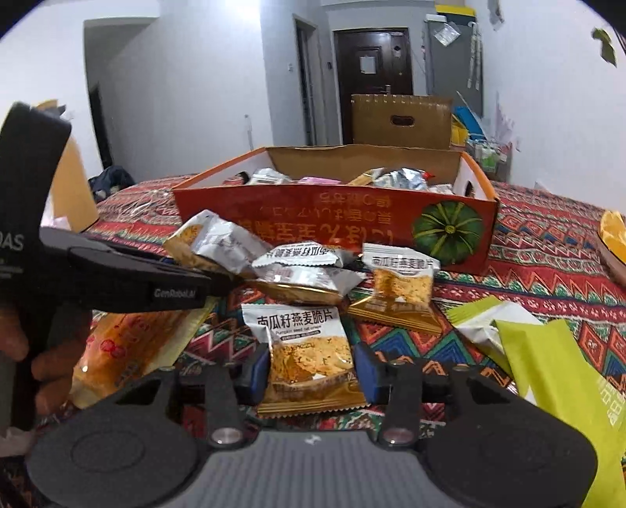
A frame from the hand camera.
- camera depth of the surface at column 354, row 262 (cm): 22
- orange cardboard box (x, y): column 313, row 219
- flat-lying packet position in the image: column 301, row 340
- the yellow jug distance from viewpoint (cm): can't see any yellow jug
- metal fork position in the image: not found
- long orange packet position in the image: column 129, row 344
